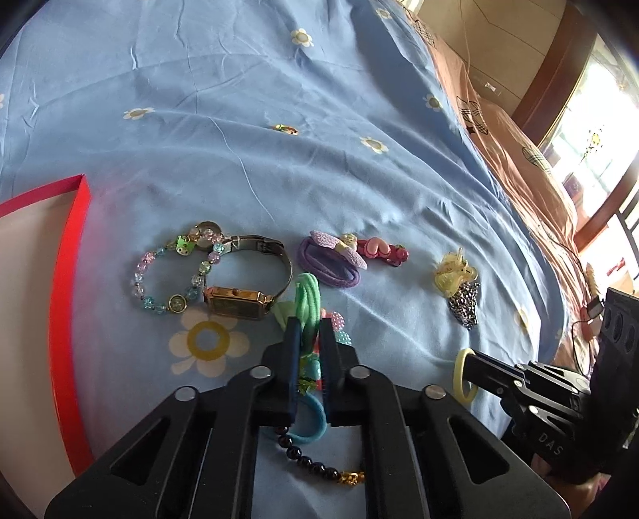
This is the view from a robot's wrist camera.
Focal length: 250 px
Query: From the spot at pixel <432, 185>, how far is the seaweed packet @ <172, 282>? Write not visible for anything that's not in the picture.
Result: not visible
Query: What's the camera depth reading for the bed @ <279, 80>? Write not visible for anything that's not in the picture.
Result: 330 millimetres
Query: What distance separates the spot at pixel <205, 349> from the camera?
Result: 125 millimetres
